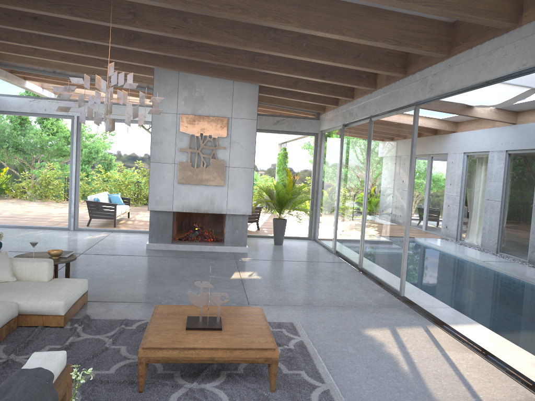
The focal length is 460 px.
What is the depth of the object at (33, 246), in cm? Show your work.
Edges: (36, 241), (32, 257)
Real size ≈ 20.2 cm
Size in pixels = √((36 − 32)² + (257 − 241)²) = 16 px
Distance = focal length × real size ÷ size in pixels = 460 × 20.2 ÷ 16 = 580.8 cm
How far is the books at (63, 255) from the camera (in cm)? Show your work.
Edges: (51, 257), (74, 251)
Real size ≈ 30.8 cm
Size in pixels = √((74 − 51)² + (257 − 251)²) = 24 px
Distance = focal length × real size ÷ size in pixels = 460 × 30.8 ÷ 24 = 590.3 cm
